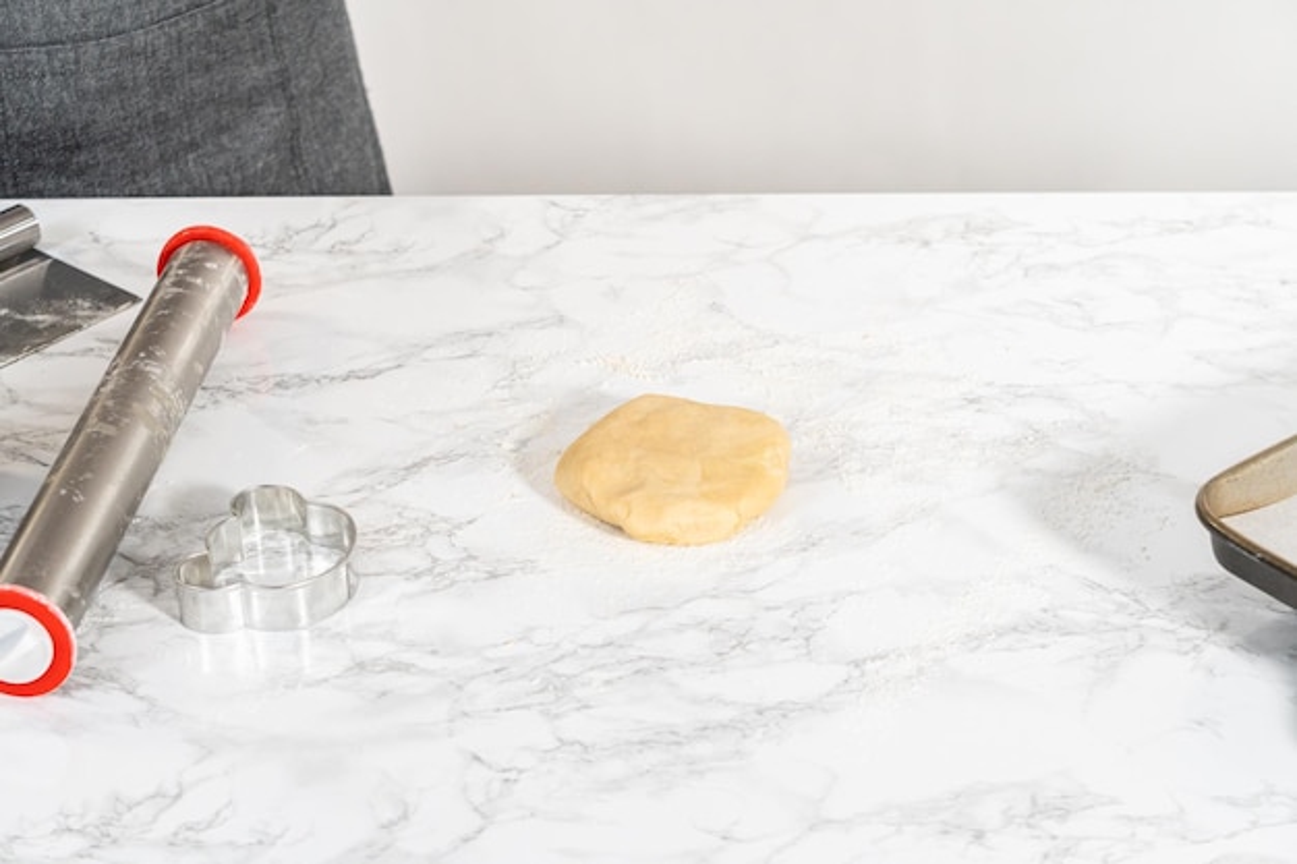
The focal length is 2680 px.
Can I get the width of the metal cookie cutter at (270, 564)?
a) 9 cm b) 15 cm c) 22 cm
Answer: a)
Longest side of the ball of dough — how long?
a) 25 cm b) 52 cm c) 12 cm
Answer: c)
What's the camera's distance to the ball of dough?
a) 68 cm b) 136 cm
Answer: b)
